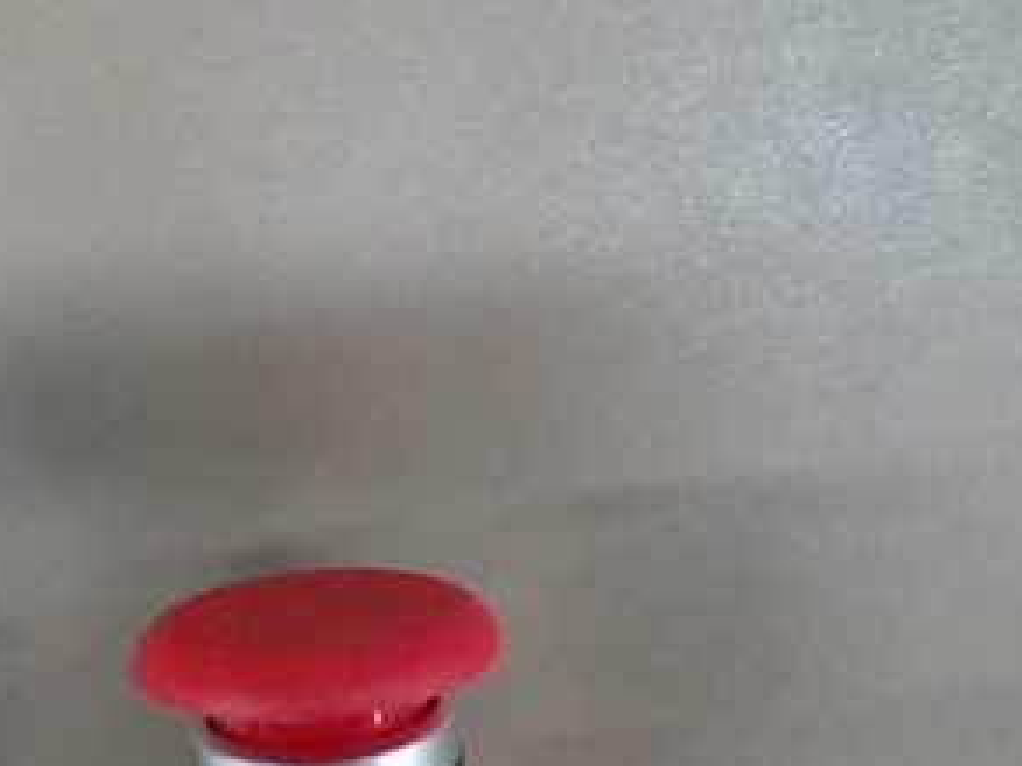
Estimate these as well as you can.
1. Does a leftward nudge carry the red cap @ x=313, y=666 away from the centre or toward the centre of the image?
away from the centre
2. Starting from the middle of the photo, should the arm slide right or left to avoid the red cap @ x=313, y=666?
right
